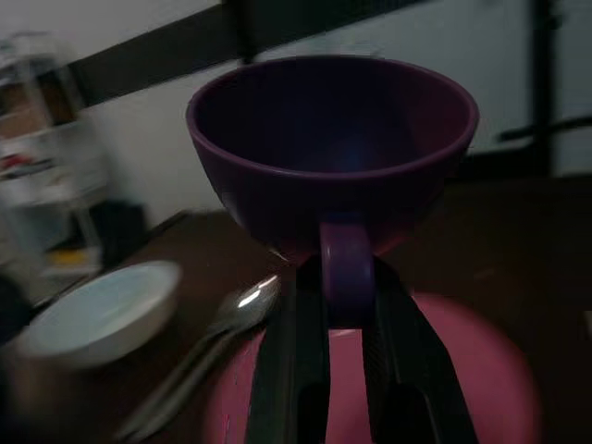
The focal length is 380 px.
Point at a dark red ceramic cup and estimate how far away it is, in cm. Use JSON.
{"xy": [327, 152], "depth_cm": 17.1}
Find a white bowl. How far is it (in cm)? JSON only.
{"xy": [102, 321], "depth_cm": 44.1}
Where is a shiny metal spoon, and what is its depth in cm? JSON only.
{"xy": [243, 310], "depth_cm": 39.9}
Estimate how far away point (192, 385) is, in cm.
31.5
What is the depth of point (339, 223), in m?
0.093
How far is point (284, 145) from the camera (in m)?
0.167
